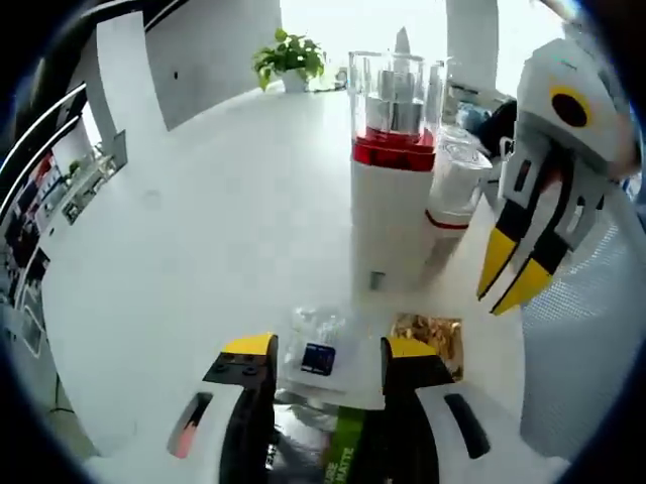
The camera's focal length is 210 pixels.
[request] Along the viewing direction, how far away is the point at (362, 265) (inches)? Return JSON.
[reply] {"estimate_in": 5.4}
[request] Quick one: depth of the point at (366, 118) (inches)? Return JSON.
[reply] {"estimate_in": 2.9}
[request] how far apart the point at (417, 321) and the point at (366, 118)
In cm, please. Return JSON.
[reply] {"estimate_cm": 14.7}
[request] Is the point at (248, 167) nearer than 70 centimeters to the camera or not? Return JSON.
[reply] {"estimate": true}
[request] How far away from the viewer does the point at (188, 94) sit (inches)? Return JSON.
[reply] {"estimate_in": 76.2}
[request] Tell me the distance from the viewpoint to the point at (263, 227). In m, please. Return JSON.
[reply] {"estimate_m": 0.231}
